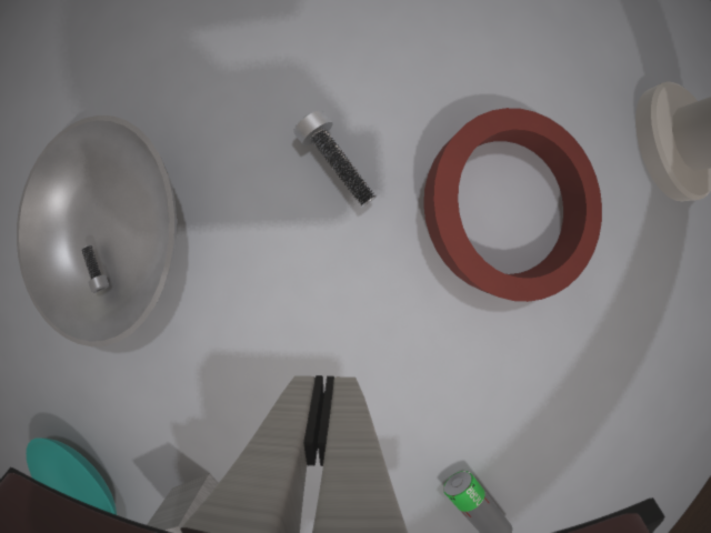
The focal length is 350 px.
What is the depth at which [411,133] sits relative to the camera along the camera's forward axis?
0.181m

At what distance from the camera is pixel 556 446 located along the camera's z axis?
0.196 meters

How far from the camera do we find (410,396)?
0.191 metres

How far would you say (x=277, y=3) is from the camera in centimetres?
17.4

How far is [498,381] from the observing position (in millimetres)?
192

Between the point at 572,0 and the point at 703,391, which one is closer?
the point at 572,0

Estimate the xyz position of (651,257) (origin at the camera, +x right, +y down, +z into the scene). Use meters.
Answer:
(0.208, -0.007, 0.188)

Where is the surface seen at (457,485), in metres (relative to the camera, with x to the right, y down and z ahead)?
(0.062, 0.134, 0.182)

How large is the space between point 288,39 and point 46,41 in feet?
0.735

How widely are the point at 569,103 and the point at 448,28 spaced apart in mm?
90

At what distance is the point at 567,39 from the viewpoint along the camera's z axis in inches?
6.96

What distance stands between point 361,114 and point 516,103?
9.3 cm

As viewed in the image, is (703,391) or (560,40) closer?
(560,40)

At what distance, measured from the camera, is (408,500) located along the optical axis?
0.197 m

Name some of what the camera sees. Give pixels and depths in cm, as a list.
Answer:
- battery [476, 503]: 17.6 cm
- bowl [106, 213]: 17.8 cm
- bolt [319, 136]: 16.8 cm

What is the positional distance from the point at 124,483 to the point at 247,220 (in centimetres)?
22.6

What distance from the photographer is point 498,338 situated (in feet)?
0.622
